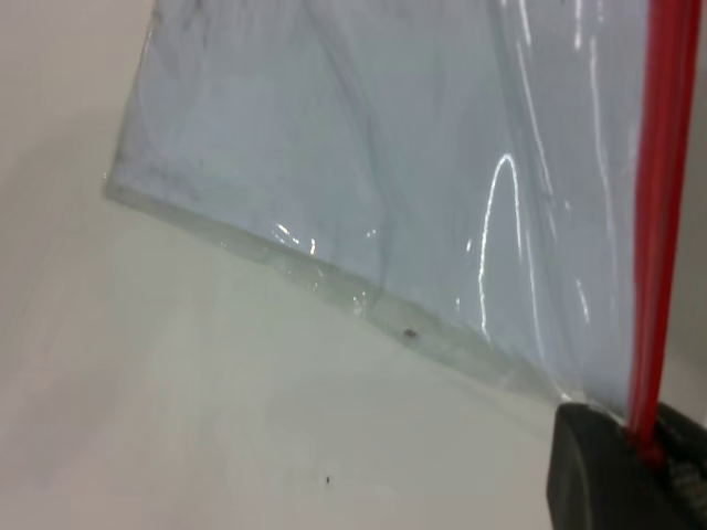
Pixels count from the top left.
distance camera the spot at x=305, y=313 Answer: 202 mm
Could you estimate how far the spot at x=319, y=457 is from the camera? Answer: 185 mm
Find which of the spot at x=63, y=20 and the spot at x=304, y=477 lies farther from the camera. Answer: the spot at x=63, y=20
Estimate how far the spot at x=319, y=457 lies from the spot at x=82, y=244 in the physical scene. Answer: 141 mm
